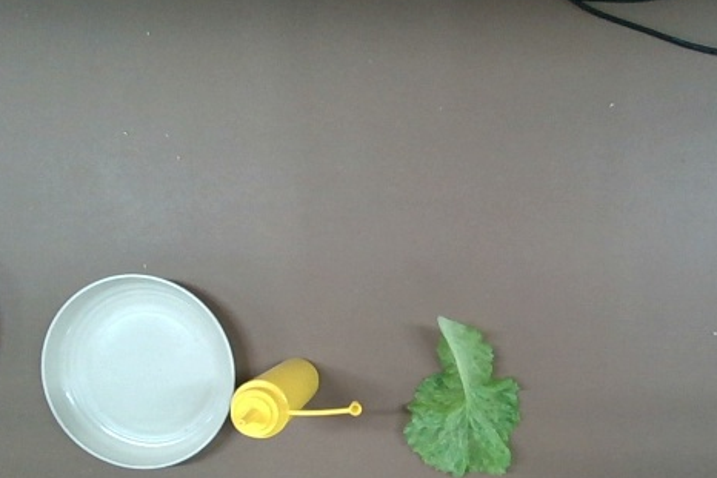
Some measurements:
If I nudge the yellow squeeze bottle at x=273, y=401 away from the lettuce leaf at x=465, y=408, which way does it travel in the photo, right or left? left
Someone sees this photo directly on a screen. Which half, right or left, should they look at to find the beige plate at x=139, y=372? left
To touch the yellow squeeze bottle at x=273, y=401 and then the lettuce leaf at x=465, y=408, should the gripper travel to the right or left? right
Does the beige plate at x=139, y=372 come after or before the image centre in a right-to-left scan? after
